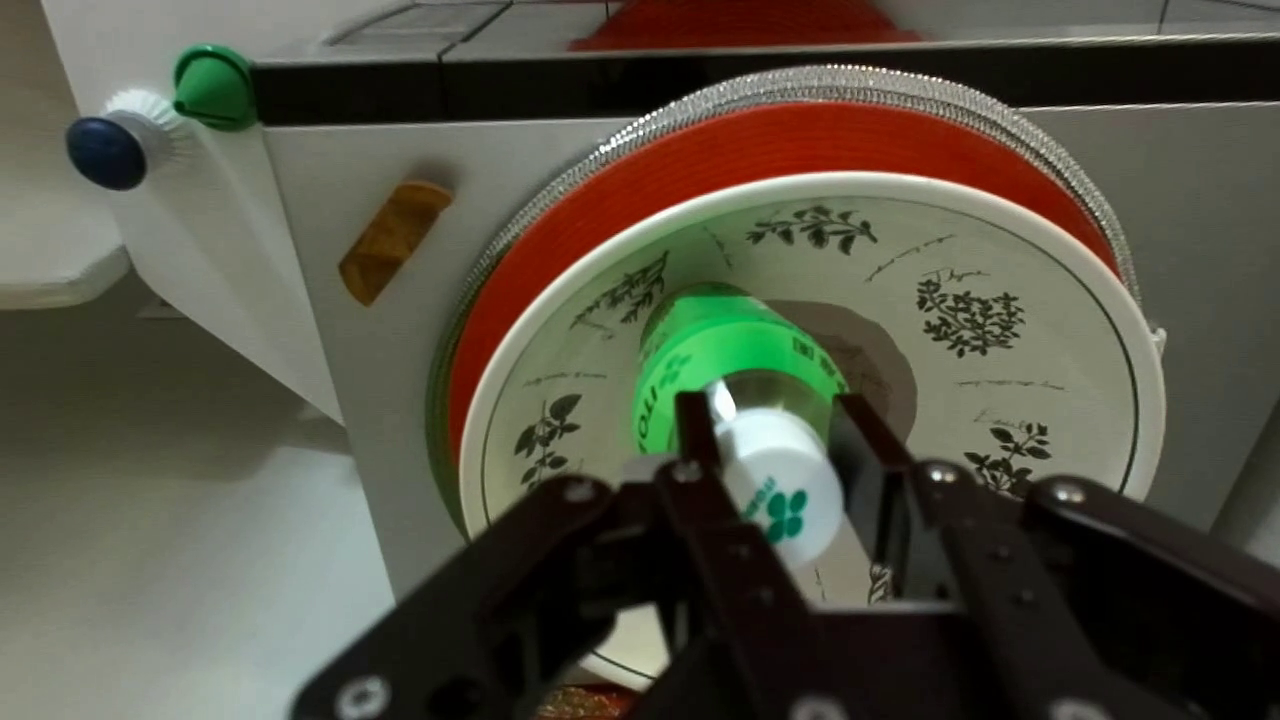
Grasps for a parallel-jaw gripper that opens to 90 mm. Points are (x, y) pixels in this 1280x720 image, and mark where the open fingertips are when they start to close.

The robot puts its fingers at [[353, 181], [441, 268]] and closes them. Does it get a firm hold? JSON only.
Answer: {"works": true}

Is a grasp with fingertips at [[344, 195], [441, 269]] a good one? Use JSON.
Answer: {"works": true}

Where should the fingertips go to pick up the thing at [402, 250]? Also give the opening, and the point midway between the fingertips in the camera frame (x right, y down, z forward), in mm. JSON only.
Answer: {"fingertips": [[357, 198], [436, 258]], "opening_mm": 45, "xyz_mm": [-119, -64, 356]}

